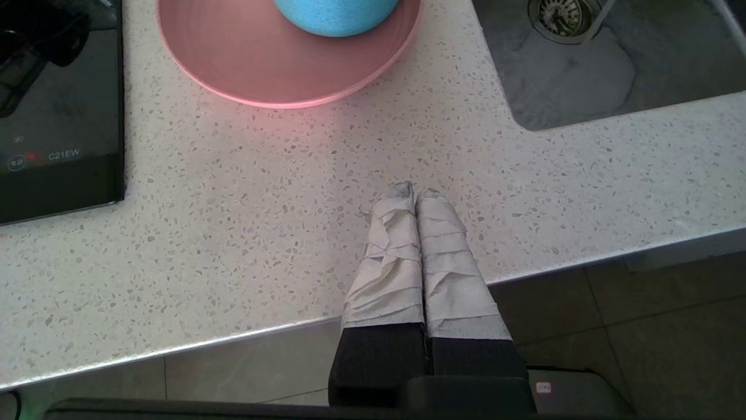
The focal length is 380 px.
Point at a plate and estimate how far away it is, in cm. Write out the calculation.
Location: (262, 69)
Opposite edges: (171, 54), (401, 54)
Apparent size = 401 − 171 = 230 px
Physical size ≈ 16.5 cm
Distance from the camera = focal length × physical size ÷ apparent size = 380 × 16.5 ÷ 230 = 27.3 cm
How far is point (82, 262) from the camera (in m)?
0.263
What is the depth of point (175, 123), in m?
0.293
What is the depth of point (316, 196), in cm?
27.6
